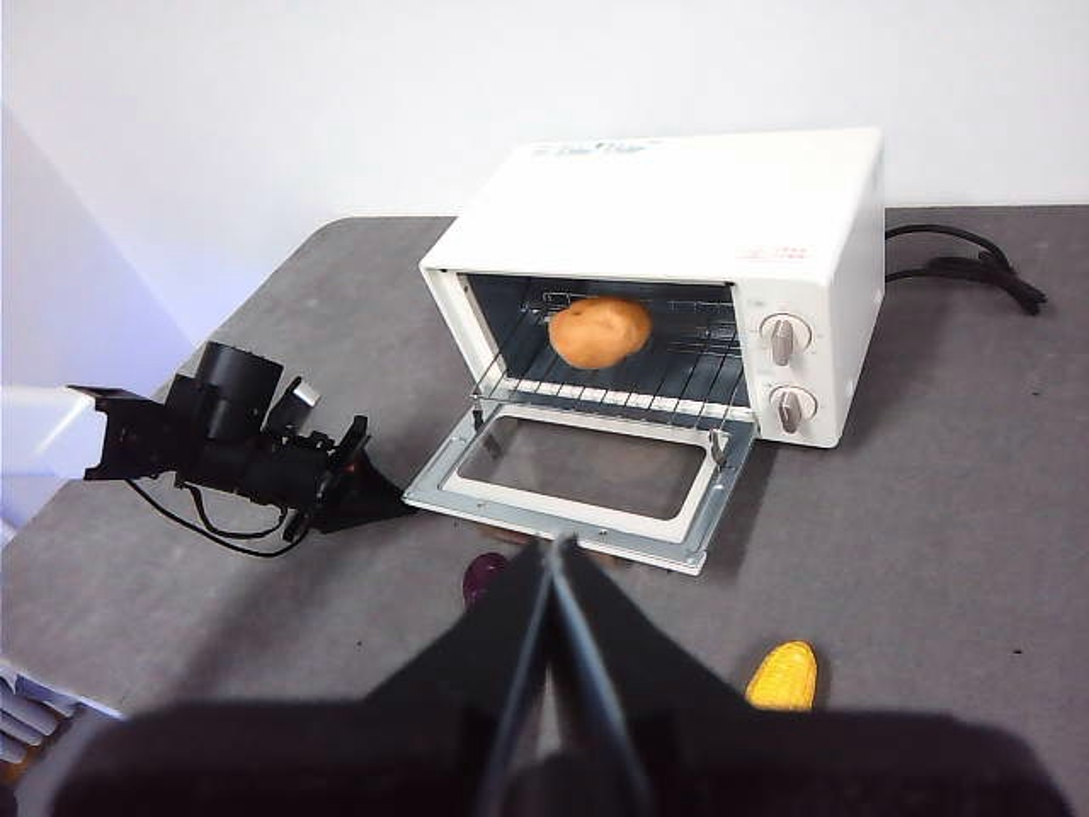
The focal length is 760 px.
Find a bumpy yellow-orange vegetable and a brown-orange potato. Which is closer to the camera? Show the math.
Bumpy yellow-orange vegetable: at (783, 676), depth: about 51.0 cm
Brown-orange potato: at (599, 331), depth: about 66.5 cm
Depths: 51.0 < 66.5
Closer: bumpy yellow-orange vegetable
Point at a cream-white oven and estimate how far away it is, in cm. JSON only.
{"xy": [681, 188], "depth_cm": 64.7}
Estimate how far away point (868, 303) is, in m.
0.672
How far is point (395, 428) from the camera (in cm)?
85.3
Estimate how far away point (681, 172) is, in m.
0.665
